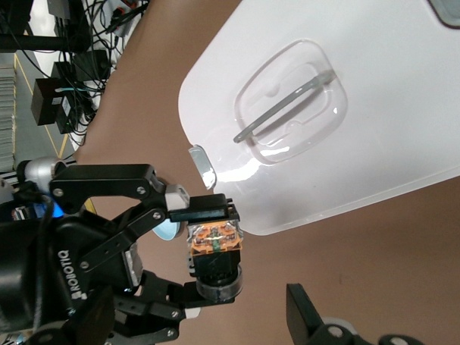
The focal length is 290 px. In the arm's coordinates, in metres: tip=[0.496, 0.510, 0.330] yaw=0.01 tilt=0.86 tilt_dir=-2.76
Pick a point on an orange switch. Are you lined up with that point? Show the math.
Orange switch: pixel (215, 240)
Where the gripper would land, going straight down: (346, 194)
Error right in the picture ≈ -0.026 m
Error up in the picture ≈ 0.004 m
Picture right, in the arm's axes = (cos(yaw), sin(yaw)) = (cos(0.01), sin(0.01)) = (1.000, 0.010)
Picture up, in the arm's axes = (-sin(yaw), cos(yaw)) = (-0.010, 1.000)
Move = error right × picture right + error up × picture up = -0.026 × (1.000, 0.010) + 0.004 × (-0.010, 1.000) = (-0.026, 0.004) m
Target = tip + move = (0.496, 0.510) + (-0.026, 0.004) = (0.470, 0.514) m
Length of the move = √((-0.026)² + 0.004²) = 0.026 m
Lined up (within 0.02 m)? 0.026 ≥ 0.02, so no
